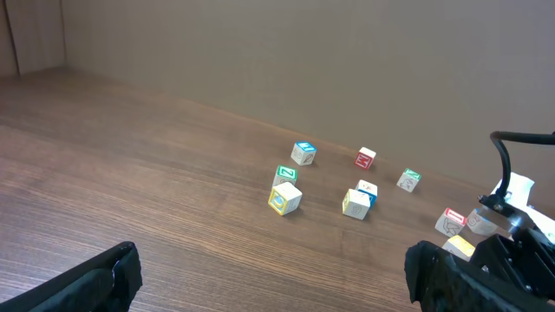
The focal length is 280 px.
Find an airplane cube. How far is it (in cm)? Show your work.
Pixel: (284, 199)
Opposite edges: (272, 187), (296, 208)
Size in pixels = sqrt((296 - 272)^2 + (208 - 187)^2) = 32 px
Actual size ≈ 4.2 cm
Depth = focal length * actual size / size in pixels = 280 * 4.2 / 32 = 36.8 cm
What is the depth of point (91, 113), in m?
0.473
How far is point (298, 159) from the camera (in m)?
0.506
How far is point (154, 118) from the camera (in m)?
0.518
